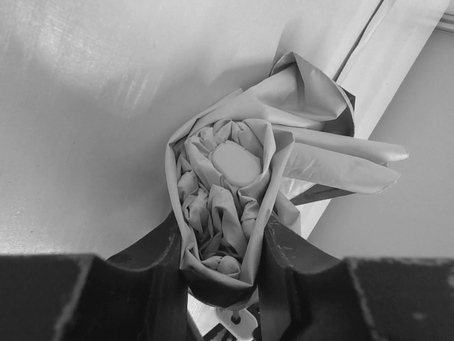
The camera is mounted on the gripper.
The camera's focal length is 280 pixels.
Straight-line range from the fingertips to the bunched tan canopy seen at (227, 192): 3.6cm.
